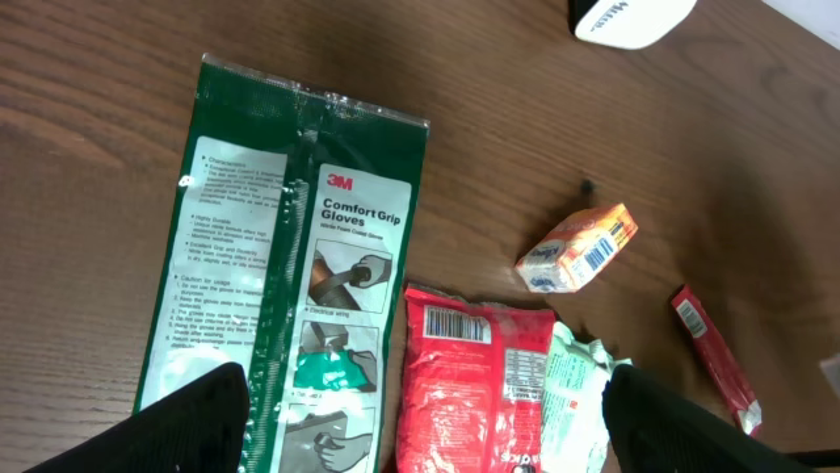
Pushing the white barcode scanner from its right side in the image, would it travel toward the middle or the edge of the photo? the middle
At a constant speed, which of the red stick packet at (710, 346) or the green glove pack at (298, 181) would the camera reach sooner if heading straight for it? the green glove pack
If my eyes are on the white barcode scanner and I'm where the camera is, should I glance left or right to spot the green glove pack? left
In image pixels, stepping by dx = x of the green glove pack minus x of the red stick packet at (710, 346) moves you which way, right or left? left
